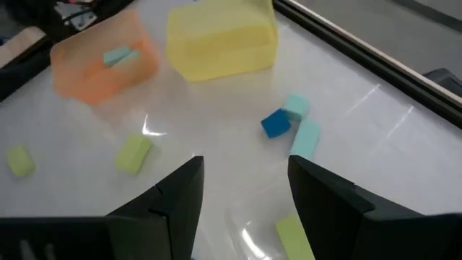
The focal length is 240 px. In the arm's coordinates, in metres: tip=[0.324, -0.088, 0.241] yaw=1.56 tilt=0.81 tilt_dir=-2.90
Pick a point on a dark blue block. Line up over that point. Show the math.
Dark blue block: at (276, 123)
Where the gripper would land: (281, 211)
Error right in the image ≈ 0.005 m, after correcting for the viewing angle (in raw pixels, the point is left of the landing spot)
Error up in the image ≈ 0.124 m
Image right, in the arm's axes = (cos(yaw), sin(yaw)) = (cos(1.56), sin(1.56)) = (0.011, 1.000)
Image up, in the arm's axes = (-sin(yaw), cos(yaw)) = (-1.000, 0.011)
Move = error right * image right + error up * image up = 0.005 * (0.011, 1.000) + 0.124 * (-1.000, 0.011) = (-0.124, 0.006) m
New position = tip + move = (0.324, -0.088) + (-0.124, 0.006) = (0.200, -0.082) m
Length of the move = sqrt((-0.124)^2 + 0.006^2) = 0.124 m
Lined up to begin with (within 0.02 m)? 0.124 >= 0.02, so no
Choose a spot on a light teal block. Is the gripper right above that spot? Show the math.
Light teal block: at (305, 141)
Where the gripper would land: (281, 211)
Error right in the image ≈ 0.044 m
Error up in the image ≈ 0.094 m
Image right, in the arm's axes = (cos(yaw), sin(yaw)) = (cos(1.56), sin(1.56)) = (0.011, 1.000)
Image up, in the arm's axes = (-sin(yaw), cos(yaw)) = (-1.000, 0.011)
Move = error right * image right + error up * image up = 0.044 * (0.011, 1.000) + 0.094 * (-1.000, 0.011) = (-0.094, 0.045) m
New position = tip + move = (0.324, -0.088) + (-0.094, 0.045) = (0.230, -0.043) m
Length of the move = sqrt((-0.094)^2 + 0.045^2) = 0.104 m
Lined up (within 0.02 m)? 0.104 >= 0.02, so no
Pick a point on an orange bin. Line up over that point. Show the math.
Orange bin: at (89, 82)
Where the gripper would land: (281, 211)
Error right in the image ≈ -0.319 m
Error up in the image ≈ 0.219 m
Image right, in the arm's axes = (cos(yaw), sin(yaw)) = (cos(1.56), sin(1.56)) = (0.011, 1.000)
Image up, in the arm's axes = (-sin(yaw), cos(yaw)) = (-1.000, 0.011)
Move = error right * image right + error up * image up = -0.319 * (0.011, 1.000) + 0.219 * (-1.000, 0.011) = (-0.223, -0.317) m
New position = tip + move = (0.324, -0.088) + (-0.223, -0.317) = (0.101, -0.405) m
Length of the move = sqrt((-0.223)^2 + (-0.317)^2) = 0.388 m
Lined up to begin with (within 0.02 m)? 0.388 >= 0.02, so no
